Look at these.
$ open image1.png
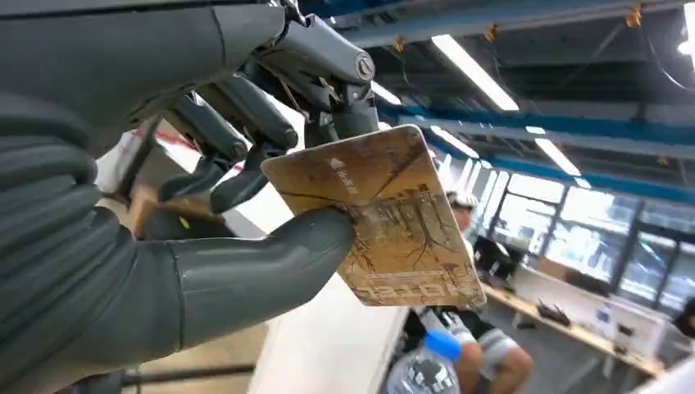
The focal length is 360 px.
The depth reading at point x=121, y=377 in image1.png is 363 mm.
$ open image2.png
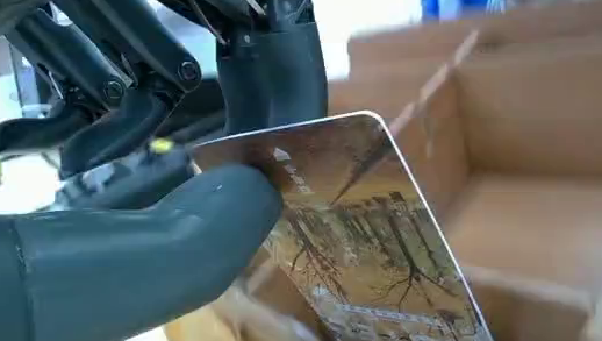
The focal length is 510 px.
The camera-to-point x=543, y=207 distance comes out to 199 mm.
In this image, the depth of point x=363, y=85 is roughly 264 mm.
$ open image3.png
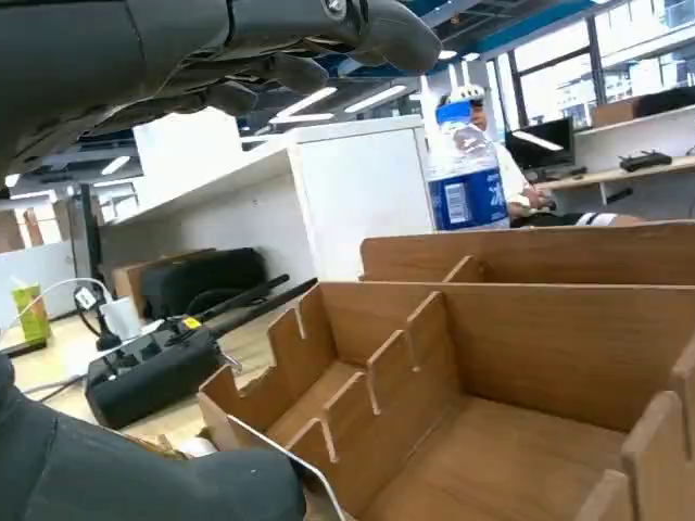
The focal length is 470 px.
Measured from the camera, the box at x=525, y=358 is 194 mm away.
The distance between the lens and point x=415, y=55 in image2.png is 266 mm.
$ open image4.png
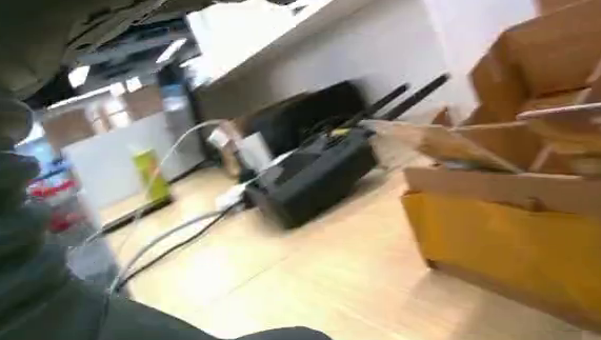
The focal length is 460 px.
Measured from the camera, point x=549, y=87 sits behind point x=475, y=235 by 57 mm.
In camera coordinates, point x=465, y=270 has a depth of 243 mm.
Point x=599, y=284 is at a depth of 162 mm.
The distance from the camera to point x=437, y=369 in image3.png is 214 mm.
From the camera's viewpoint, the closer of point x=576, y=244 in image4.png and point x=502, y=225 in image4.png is point x=576, y=244 in image4.png.
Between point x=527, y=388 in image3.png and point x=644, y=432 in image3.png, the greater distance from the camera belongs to point x=527, y=388 in image3.png.
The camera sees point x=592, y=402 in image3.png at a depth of 179 mm.
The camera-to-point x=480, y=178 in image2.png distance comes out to 229 mm.
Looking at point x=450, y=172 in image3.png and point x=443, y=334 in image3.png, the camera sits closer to point x=443, y=334 in image3.png.
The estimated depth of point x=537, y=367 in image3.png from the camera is 191 mm.
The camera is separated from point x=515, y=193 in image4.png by 183 mm.
